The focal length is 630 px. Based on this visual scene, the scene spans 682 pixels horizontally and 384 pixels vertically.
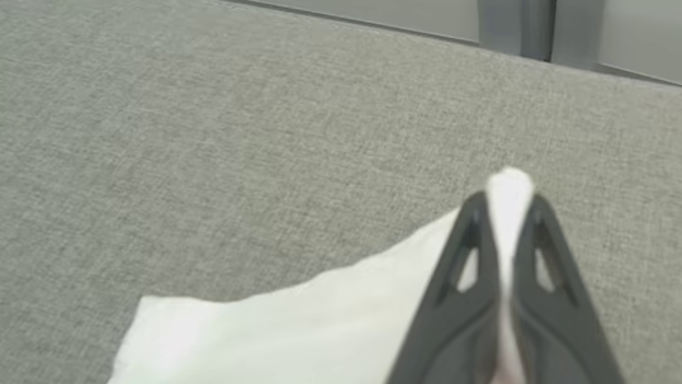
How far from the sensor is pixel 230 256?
189 mm

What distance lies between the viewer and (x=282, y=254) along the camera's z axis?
18.5 centimetres

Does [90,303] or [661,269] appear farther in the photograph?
[90,303]

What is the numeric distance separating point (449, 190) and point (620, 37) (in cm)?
38.8

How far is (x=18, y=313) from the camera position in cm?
19.3

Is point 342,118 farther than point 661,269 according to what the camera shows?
Yes

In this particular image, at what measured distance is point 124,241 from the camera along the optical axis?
200 millimetres

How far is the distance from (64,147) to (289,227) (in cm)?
8.5

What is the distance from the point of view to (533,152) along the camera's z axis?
189 mm

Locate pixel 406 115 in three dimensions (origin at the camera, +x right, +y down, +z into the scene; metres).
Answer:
(0.022, -0.026, 0.209)

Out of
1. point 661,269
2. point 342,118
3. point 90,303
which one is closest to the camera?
point 661,269

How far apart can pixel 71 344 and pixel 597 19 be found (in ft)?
1.45

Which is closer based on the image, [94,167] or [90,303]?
[90,303]

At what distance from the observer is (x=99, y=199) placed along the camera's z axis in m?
0.21

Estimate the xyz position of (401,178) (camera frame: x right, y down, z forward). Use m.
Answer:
(0.018, -0.005, 0.193)

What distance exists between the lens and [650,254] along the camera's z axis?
0.523ft

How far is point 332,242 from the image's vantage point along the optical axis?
184mm

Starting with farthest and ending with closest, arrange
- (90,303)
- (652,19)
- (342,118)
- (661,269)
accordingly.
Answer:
(652,19) → (342,118) → (90,303) → (661,269)

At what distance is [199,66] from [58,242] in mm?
78

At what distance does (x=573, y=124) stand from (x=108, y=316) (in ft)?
0.48

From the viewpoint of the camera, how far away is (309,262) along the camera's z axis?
0.596 feet

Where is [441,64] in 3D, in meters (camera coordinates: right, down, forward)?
(0.036, -0.047, 0.223)

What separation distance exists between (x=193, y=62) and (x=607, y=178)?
0.15 metres
